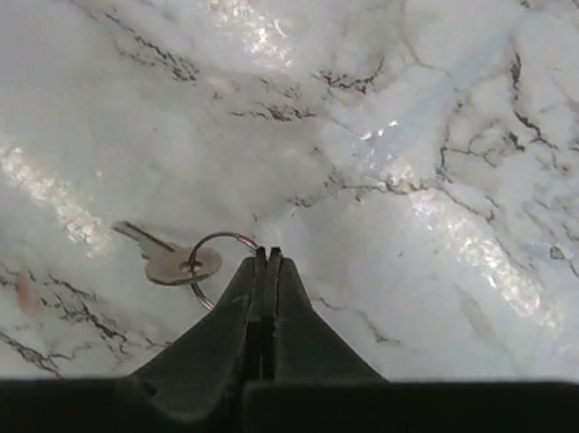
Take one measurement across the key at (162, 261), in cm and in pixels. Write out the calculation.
Real size ~ 1.2 cm
Endpoints: (156, 281), (168, 243)
Size in the image = sqrt((168 - 156)**2 + (281 - 243)**2) = 40 px
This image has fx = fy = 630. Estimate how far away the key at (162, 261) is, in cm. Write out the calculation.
Distance from the camera = focal length * real size / size in the image = 630 * 1.2 / 40 = 18.9 cm
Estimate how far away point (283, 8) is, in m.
0.183
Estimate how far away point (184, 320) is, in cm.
18.9
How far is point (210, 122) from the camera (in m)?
0.184
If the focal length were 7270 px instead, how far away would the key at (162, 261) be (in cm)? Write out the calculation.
Distance from the camera = focal length * real size / size in the image = 7270 * 1.2 / 40 = 218.1 cm
